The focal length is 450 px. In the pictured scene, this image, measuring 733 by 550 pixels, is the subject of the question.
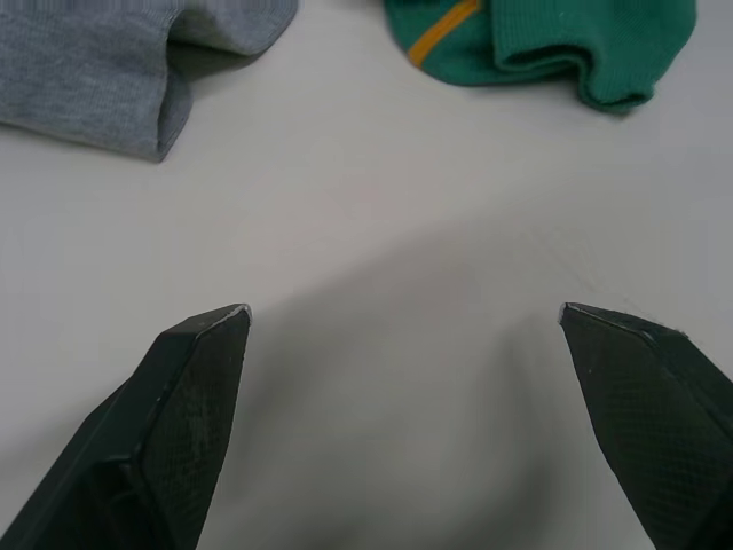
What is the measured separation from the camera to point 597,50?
0.151m

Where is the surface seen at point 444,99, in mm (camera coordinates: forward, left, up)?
(169, -29, 65)

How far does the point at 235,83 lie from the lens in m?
0.167

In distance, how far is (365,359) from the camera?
122mm

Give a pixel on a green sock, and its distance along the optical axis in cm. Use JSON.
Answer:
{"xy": [538, 39], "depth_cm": 14.8}

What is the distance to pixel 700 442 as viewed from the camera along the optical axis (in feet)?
0.197

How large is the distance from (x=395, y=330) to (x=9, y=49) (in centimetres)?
13.2

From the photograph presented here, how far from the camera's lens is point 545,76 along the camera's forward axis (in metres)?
0.175

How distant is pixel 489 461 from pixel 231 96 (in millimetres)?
147

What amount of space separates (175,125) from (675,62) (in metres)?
0.196

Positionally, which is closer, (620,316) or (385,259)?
(620,316)

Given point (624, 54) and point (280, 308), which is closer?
point (280, 308)

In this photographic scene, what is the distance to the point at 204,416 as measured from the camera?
74mm

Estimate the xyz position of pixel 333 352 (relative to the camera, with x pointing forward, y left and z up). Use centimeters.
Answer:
(12.2, 0.9, -2.2)

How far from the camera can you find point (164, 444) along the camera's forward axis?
6.1 cm

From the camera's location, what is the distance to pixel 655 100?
0.171m
